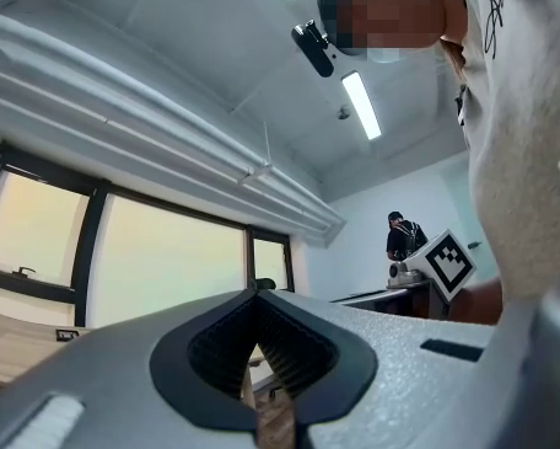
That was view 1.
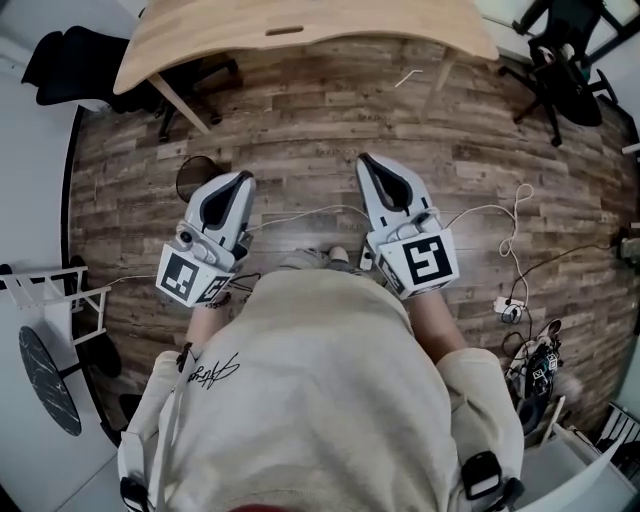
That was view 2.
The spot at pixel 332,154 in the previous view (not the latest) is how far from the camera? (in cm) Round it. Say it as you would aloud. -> three hundred forty-nine centimetres
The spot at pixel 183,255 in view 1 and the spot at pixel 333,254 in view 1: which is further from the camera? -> the spot at pixel 333,254 in view 1
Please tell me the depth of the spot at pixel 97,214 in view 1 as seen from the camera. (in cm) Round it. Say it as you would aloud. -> one hundred centimetres
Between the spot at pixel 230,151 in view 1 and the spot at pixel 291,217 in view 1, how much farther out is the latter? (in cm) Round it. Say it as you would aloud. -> one hundred fifty-two centimetres
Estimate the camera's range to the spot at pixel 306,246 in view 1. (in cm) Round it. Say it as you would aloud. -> two hundred ninety-seven centimetres
